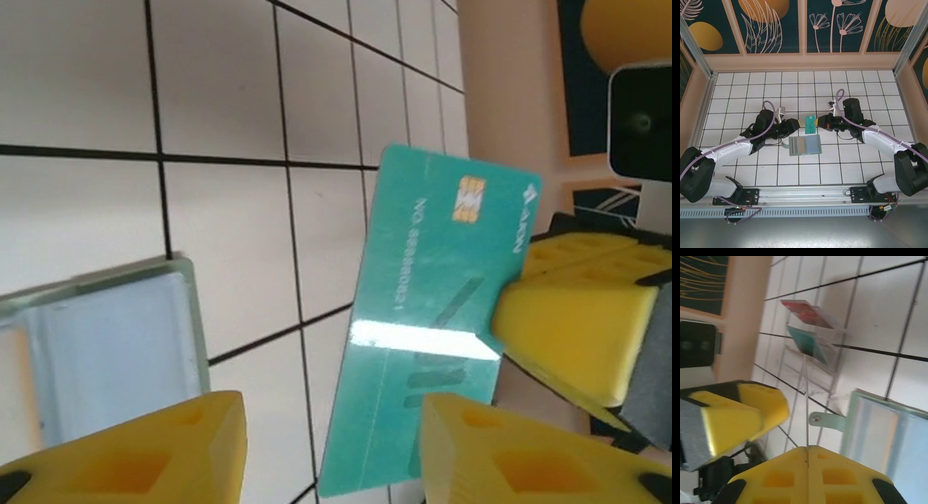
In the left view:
The teal card at [429, 314] has a depth from the camera of 0.13 m.
Taking its longest dimension, the teal card at [429, 314] measures about 0.08 m.
